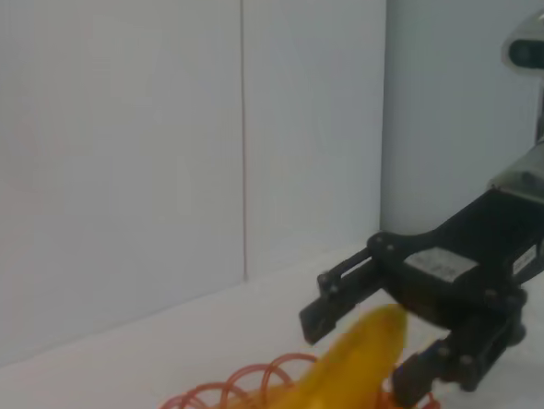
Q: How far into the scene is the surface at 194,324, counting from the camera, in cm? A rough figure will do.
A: Approx. 57 cm.
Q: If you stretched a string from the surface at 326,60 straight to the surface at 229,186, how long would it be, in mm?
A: Approx. 265 mm.
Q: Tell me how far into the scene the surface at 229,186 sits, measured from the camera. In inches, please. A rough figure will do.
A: Approx. 26 in.
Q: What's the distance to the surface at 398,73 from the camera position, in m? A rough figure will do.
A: Approx. 0.96 m.
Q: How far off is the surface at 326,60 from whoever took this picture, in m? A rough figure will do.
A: Approx. 0.81 m.
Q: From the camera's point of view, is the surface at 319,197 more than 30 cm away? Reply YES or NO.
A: YES.
